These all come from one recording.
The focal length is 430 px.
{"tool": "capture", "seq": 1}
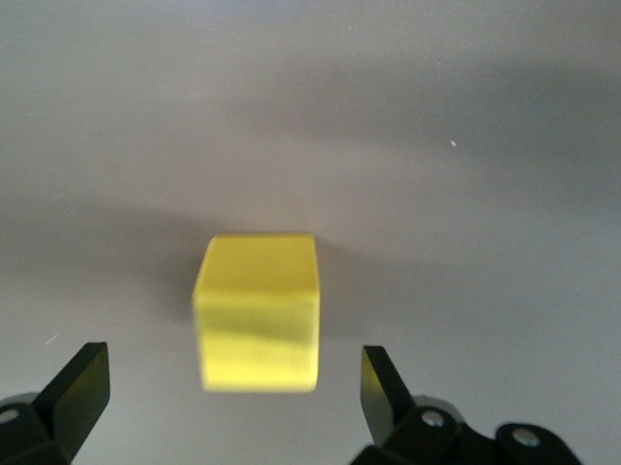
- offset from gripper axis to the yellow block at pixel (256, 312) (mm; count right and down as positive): (7, -16)
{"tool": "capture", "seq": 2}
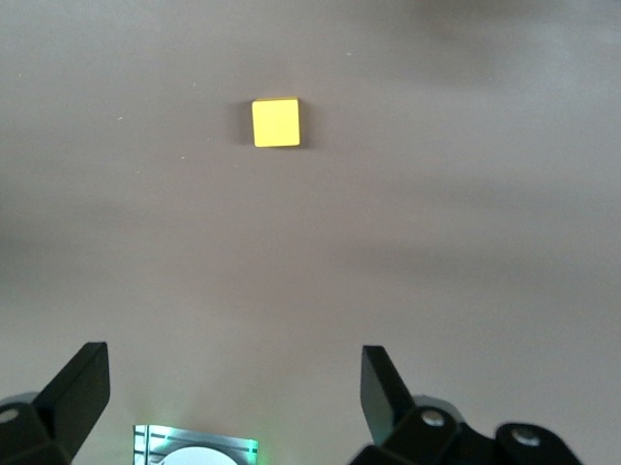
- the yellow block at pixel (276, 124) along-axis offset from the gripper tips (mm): 317
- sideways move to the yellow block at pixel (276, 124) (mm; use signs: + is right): 23
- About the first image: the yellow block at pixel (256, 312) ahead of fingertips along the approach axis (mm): 5
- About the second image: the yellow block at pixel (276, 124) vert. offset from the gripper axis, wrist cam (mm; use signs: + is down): -106
